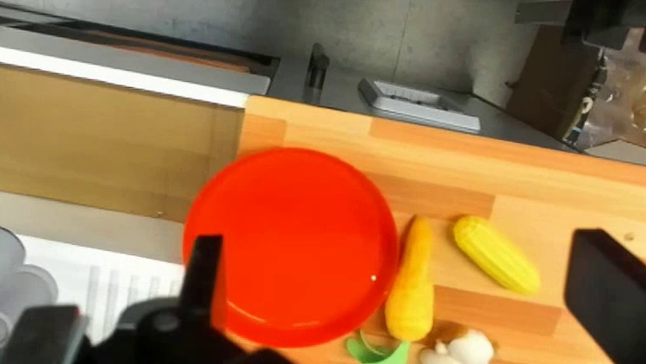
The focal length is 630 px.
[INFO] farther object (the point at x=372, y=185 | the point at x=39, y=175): the point at x=39, y=175
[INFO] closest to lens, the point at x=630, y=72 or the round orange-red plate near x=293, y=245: the round orange-red plate near x=293, y=245
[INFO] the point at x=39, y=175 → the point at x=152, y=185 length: 118 mm
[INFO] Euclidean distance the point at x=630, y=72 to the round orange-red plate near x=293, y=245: 818 mm
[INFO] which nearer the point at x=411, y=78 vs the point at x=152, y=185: the point at x=152, y=185
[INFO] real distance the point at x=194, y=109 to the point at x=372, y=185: 211 mm
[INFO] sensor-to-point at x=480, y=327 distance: 588 mm
